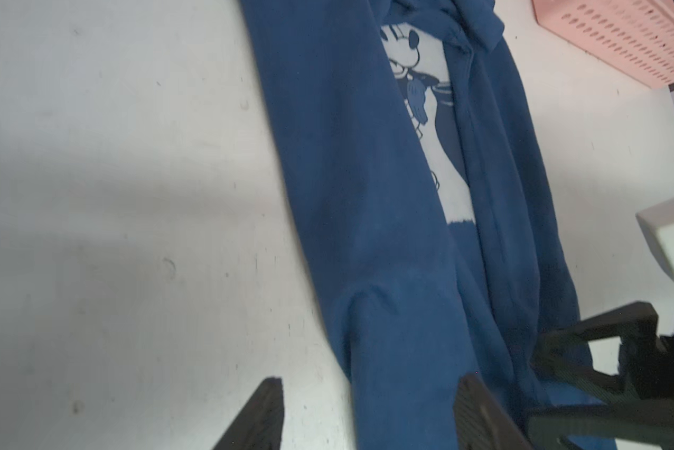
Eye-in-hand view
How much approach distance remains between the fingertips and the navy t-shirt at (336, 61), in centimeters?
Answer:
14.1
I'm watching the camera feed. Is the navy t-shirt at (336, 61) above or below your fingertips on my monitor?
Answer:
above
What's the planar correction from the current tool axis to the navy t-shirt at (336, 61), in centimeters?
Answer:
0.4 left and 5.2 up
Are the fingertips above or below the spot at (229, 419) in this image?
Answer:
above
